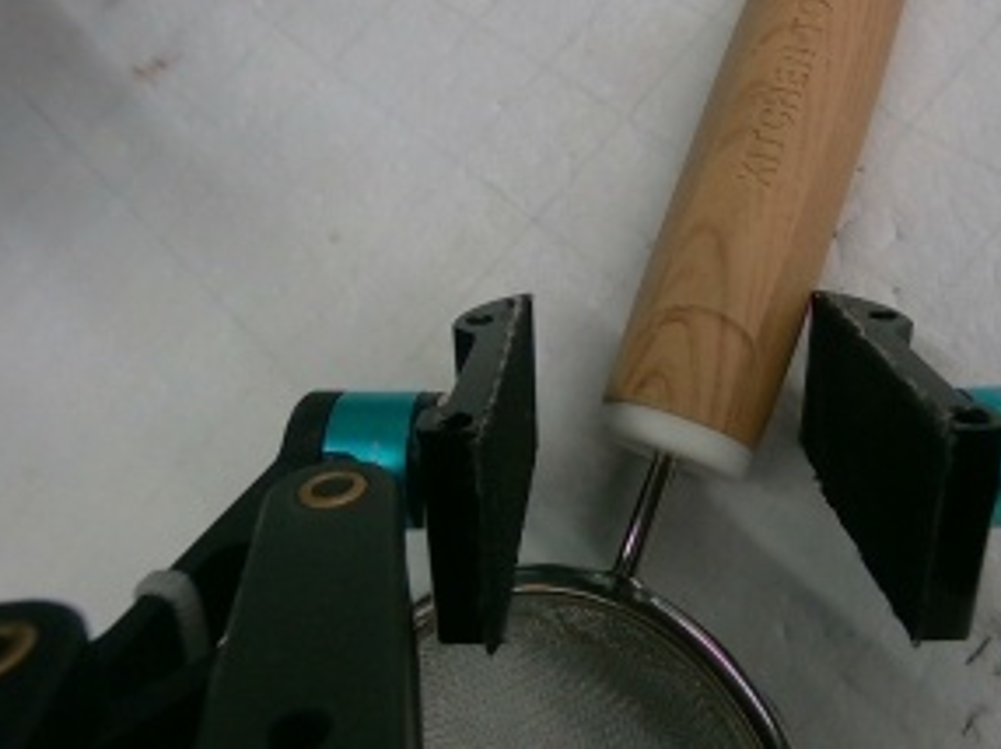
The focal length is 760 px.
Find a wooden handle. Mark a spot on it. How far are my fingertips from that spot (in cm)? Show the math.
Where the fingertips would meet: at (654, 372), depth ≈ 11.2 cm
Wooden handle: at (782, 127), depth ≈ 10.5 cm
Ahead = object depth - fingertip depth = 10.5 - 11.2 = -0.7 cm
Right of the fingertips ≈ 1.7 cm
Down from the fingertips ≈ -3.4 cm
Straight-line distance = sqrt(ahead^2 + right^2 + down^2) = sqrt((-0.7)^2 + 1.7^2 + (-3.4)^2) = 3.9 cm
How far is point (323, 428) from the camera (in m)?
0.078
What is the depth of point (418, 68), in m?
0.146
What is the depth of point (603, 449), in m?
0.113
